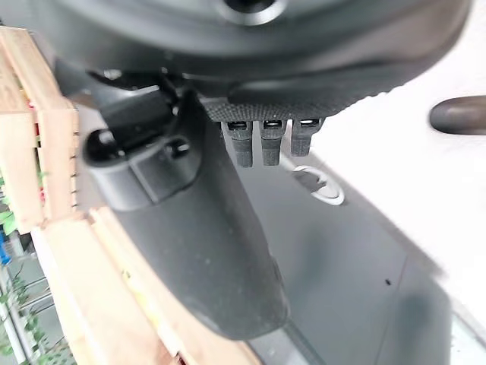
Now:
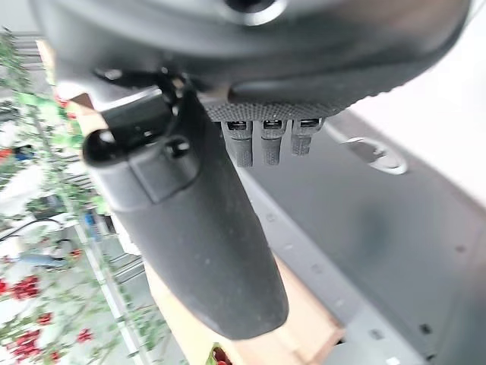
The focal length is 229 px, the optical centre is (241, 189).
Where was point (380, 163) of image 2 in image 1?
[321, 193]
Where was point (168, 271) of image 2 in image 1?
on the gripper
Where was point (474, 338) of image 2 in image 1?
out of view
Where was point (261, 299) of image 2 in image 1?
on the gripper
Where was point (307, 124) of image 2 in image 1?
on the gripper
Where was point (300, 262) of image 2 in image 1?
hidden
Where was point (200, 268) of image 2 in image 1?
on the gripper
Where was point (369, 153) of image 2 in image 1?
[313, 182]
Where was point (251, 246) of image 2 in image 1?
on the gripper
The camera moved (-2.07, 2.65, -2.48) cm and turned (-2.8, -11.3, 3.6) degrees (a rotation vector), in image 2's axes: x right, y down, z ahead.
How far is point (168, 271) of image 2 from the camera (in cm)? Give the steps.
Match in image 1: it moves with the camera, so can't triangulate
Estimated depth ≈ 6.8 cm
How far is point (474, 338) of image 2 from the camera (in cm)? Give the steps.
Match in image 1: out of view, so can't triangulate
Estimated depth ≈ 28.7 cm
